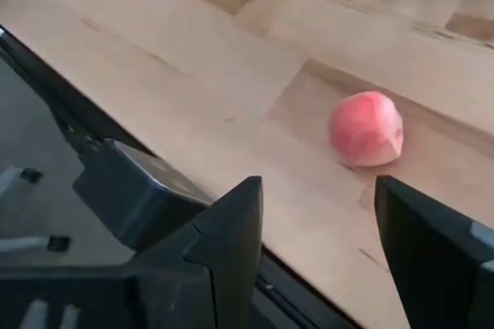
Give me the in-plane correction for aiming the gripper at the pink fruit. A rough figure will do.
right 2 centimeters, up 1 centimeter
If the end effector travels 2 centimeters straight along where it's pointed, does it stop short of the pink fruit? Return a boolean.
true
